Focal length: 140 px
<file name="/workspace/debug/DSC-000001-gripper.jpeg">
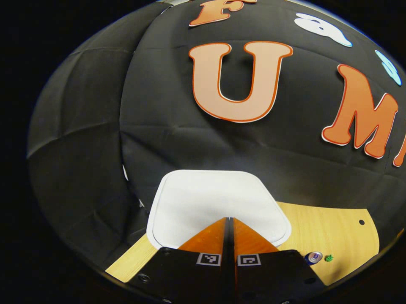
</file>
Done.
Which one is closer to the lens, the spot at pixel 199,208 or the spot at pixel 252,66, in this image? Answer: The spot at pixel 199,208
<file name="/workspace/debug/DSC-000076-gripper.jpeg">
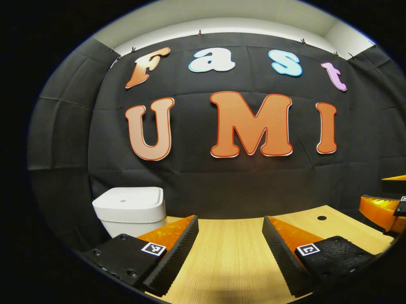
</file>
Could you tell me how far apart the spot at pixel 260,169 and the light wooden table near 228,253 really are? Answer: 13.9 inches
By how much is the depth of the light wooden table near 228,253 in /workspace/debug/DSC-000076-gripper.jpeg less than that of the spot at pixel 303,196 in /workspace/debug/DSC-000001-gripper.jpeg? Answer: 6.6 inches
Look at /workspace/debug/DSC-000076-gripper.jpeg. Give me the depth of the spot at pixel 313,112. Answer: 15.5 inches
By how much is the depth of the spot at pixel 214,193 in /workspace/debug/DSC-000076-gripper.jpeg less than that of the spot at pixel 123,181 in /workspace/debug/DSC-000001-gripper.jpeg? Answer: 5.3 inches
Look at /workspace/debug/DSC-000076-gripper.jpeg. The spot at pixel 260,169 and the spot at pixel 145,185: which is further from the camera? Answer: The spot at pixel 145,185
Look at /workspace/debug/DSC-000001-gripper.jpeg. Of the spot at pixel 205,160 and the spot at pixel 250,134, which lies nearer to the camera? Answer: The spot at pixel 250,134
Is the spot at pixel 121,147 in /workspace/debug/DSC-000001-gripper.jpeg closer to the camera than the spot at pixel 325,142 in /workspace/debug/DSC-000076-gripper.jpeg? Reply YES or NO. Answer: NO
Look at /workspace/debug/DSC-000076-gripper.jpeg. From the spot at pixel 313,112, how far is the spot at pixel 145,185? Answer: 31.2 inches
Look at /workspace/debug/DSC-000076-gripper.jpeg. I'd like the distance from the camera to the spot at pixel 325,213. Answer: 14.5 inches
